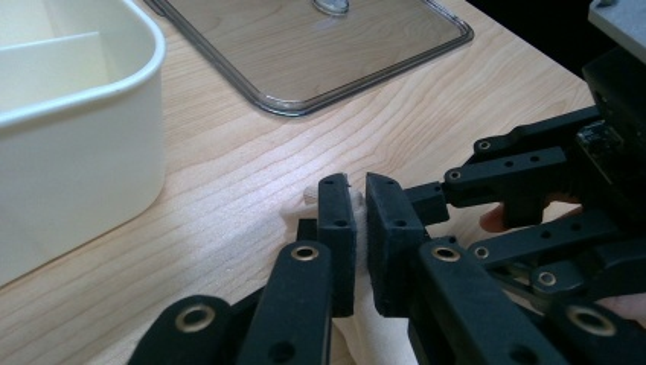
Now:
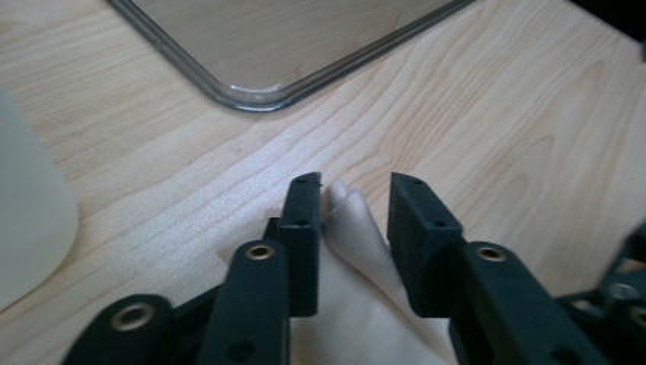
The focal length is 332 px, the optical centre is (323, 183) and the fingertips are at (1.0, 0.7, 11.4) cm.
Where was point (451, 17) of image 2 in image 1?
[441, 57]
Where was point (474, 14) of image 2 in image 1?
[460, 56]
